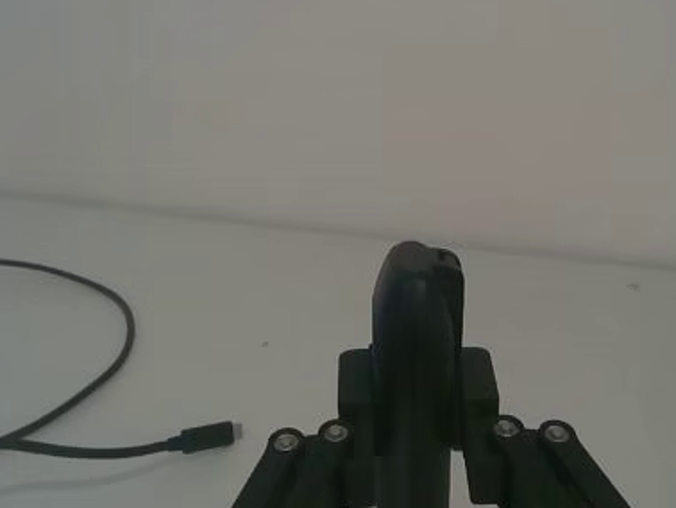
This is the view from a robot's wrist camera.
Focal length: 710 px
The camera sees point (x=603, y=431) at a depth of 0.373 m.
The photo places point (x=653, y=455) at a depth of 0.359 m.
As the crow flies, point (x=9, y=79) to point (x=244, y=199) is 0.237 m.
